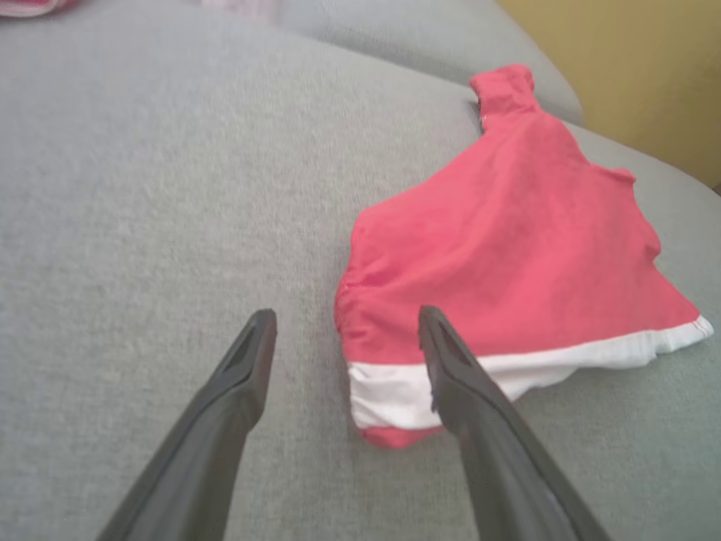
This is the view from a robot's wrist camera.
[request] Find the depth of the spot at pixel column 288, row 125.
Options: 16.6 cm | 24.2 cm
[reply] 24.2 cm
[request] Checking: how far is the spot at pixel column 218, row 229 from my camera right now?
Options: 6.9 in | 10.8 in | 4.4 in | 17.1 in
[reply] 6.9 in
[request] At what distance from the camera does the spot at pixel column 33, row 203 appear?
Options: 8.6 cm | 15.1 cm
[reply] 15.1 cm
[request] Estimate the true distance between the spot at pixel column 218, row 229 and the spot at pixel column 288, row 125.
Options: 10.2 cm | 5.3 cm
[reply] 10.2 cm
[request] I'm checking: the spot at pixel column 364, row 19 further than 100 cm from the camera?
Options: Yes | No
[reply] No
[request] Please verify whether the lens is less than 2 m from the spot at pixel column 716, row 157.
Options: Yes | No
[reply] Yes
